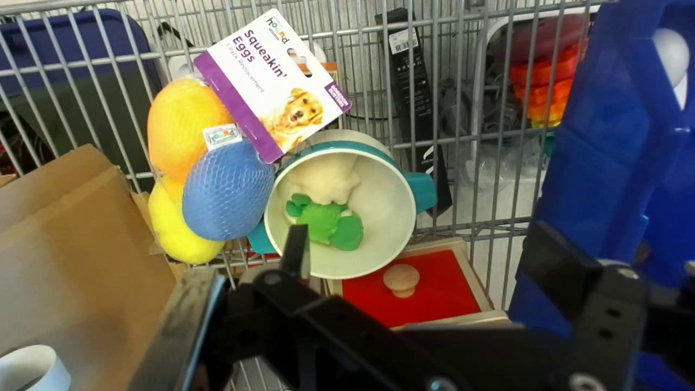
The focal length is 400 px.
**Question:** From this photo, how wide is the blue egg?
**Answer:** 57 mm.

**Question:** Width across the orange toy near 187,110, please.
**Answer:** 73 mm.

**Question:** distance the orange toy near 187,110 and the plush toy near 194,250
**Answer:** 114 mm.

**Question:** Tell me the distance from the viewpoint to the blue egg.
**Answer:** 271 mm.

**Question:** What's the distance to the plush toy near 194,250 from the camera position?
**Answer:** 323 mm.

